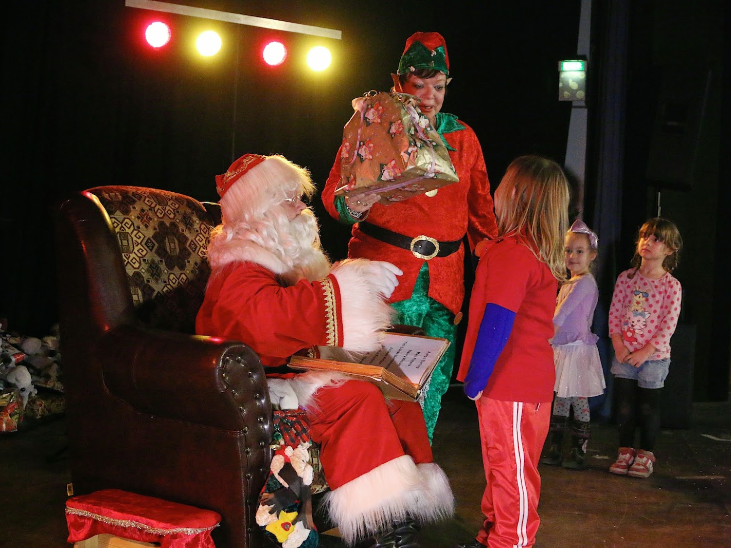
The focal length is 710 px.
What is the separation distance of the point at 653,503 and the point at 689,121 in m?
2.54

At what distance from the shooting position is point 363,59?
15.3 ft

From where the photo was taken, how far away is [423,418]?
2.30 meters

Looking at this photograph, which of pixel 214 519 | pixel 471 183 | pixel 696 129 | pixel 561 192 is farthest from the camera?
pixel 696 129

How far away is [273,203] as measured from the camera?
7.22 feet

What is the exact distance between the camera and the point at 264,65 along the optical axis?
463 cm

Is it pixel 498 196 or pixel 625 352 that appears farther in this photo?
pixel 625 352

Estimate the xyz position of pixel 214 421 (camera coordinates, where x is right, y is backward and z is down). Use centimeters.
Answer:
(-40, -188, 39)

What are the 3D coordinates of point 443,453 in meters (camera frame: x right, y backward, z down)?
(0.39, -3.55, 0.90)

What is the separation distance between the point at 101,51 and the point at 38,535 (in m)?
3.03

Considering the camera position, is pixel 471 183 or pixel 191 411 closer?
pixel 191 411

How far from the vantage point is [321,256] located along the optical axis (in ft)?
7.68

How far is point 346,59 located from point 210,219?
7.74ft

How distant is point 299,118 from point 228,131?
47 cm

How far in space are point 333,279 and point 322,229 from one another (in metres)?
2.78

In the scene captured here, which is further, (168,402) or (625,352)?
(625,352)

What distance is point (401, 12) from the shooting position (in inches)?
183

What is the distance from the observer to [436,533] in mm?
2499

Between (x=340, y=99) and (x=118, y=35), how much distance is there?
55.9 inches

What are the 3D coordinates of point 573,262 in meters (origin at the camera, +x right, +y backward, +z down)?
(1.04, -3.53, -0.06)

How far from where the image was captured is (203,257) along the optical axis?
2.56 meters

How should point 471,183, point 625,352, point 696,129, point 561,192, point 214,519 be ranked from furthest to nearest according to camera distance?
point 696,129, point 625,352, point 471,183, point 561,192, point 214,519

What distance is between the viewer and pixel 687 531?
2.56 metres
